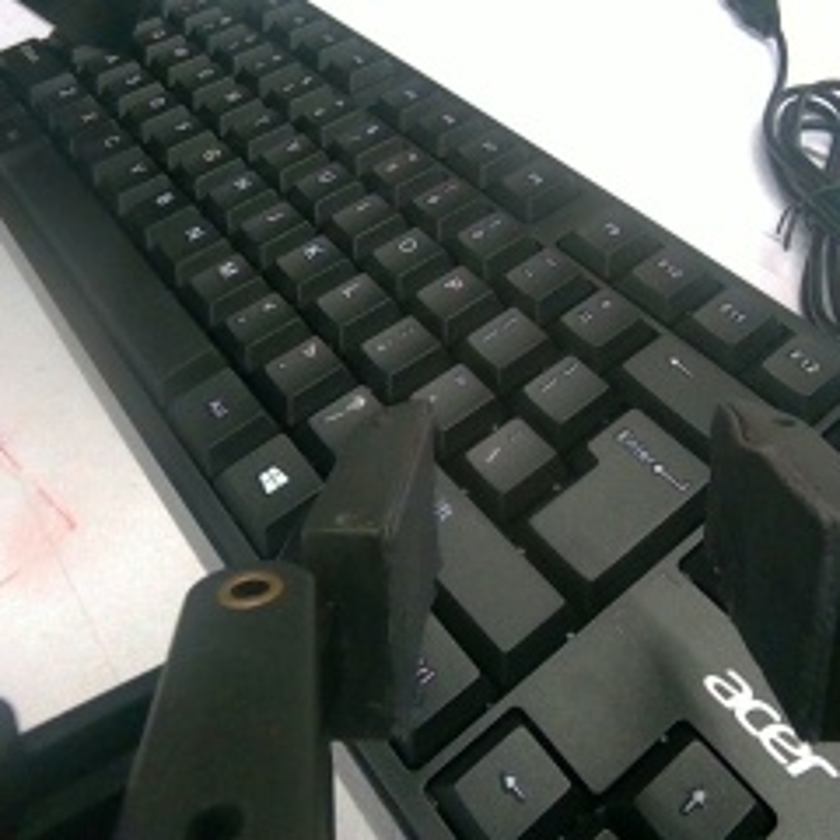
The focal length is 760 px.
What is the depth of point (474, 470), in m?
0.146
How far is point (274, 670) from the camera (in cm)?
6.0
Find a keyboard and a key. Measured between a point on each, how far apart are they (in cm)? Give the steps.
Keyboard: pixel (320, 253), depth ≈ 18.6 cm
Key: pixel (624, 516), depth ≈ 13.9 cm
Offset across the image ≈ 8.9 cm
Depth offset = 18.6 - 13.9 = 4.7 cm
Straight-line distance = sqrt(offset across the image^2 + depth offset^2) = sqrt(8.9^2 + 4.7^2) = 10.1 cm
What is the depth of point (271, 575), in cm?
7.2
